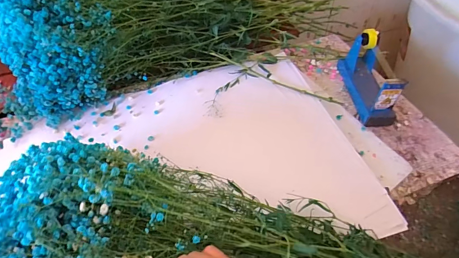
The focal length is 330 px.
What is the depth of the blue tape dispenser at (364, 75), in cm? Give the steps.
Opposite edges: (355, 38), (392, 124)
Real span: about 20.3 cm
Apparent span = sqrt((392 - 355)^2 + (124 - 38)^2) = 94 px
Depth = focal length * real span / apparent span = 330 * 20.3 / 94 = 71.3 cm
